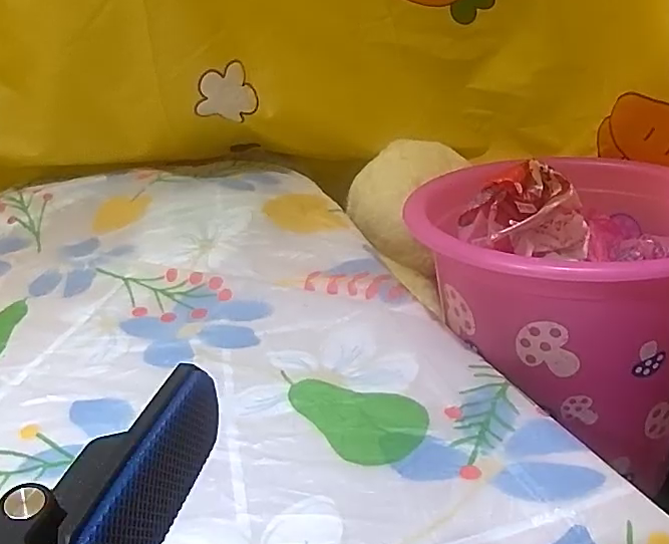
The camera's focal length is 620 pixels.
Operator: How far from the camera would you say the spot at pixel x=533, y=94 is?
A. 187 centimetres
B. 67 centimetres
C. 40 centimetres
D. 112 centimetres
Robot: B
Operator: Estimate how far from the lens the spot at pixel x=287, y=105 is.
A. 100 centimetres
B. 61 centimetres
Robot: B
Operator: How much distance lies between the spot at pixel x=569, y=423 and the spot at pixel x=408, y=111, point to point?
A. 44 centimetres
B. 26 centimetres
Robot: A
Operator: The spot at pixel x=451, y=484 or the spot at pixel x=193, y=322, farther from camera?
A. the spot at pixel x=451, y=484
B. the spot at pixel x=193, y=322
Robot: B
